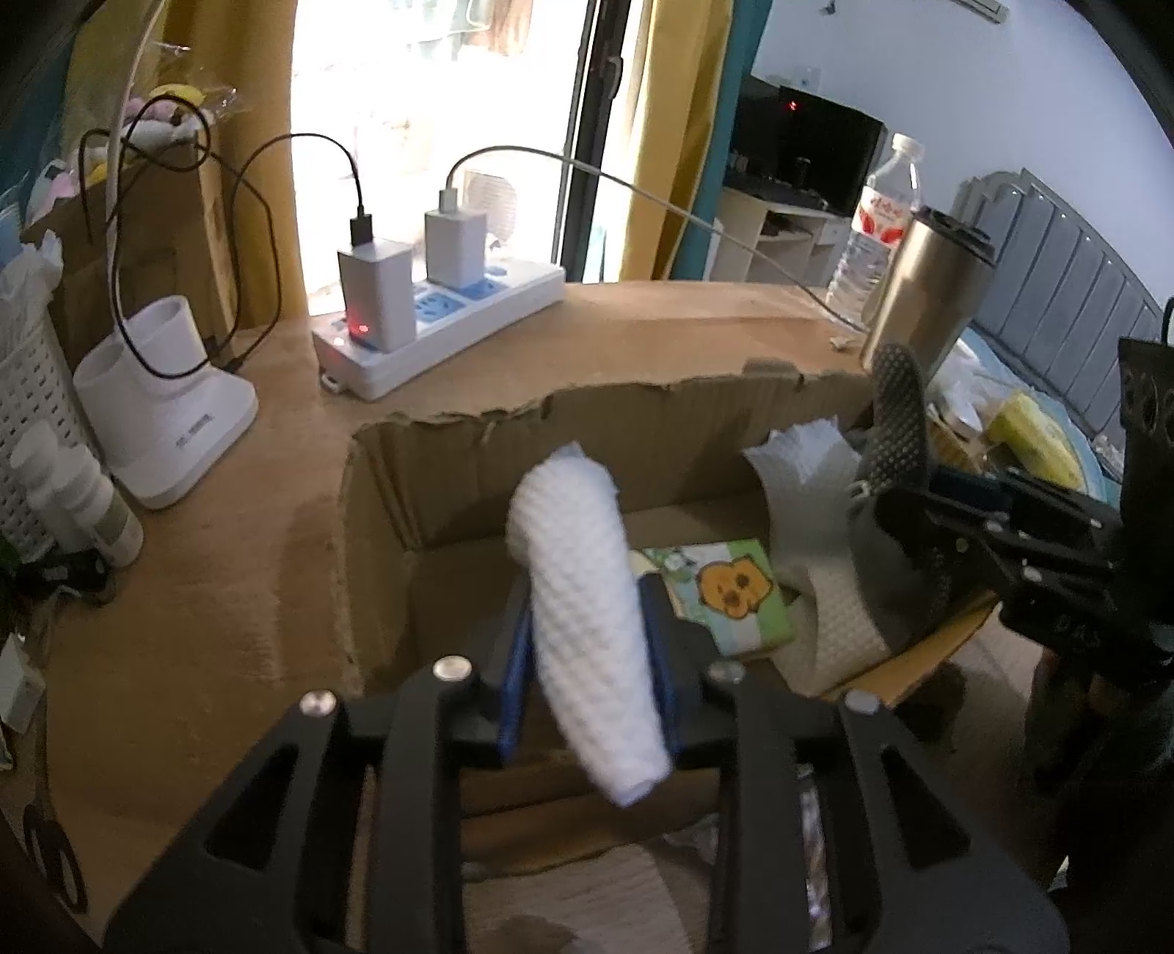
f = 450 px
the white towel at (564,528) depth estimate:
11.5 centimeters
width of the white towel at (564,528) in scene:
2.4 centimeters
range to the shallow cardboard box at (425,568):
16.8 centimeters
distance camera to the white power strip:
29.7 centimeters
